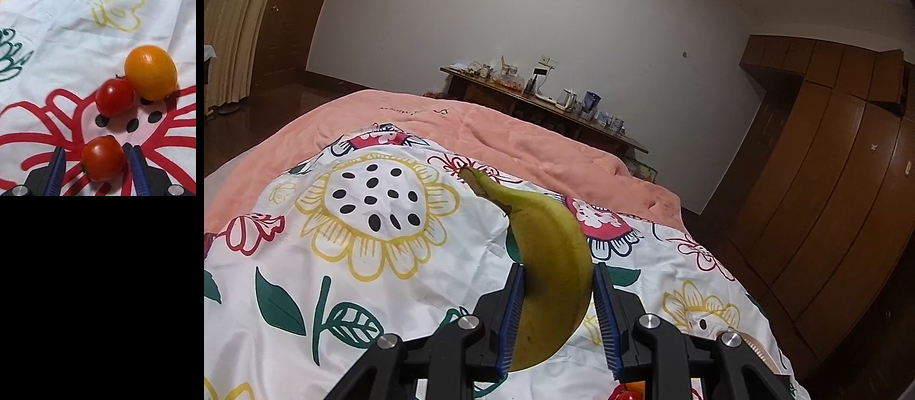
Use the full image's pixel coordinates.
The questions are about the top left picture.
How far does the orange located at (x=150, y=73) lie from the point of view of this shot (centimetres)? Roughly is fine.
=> I'd estimate 14 centimetres.
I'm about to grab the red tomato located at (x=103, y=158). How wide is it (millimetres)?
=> Something like 26 millimetres.
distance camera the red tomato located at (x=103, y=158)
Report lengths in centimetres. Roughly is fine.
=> Roughly 12 centimetres from the viewpoint.
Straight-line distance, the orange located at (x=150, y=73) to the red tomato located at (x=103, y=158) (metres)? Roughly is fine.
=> 0.07 metres
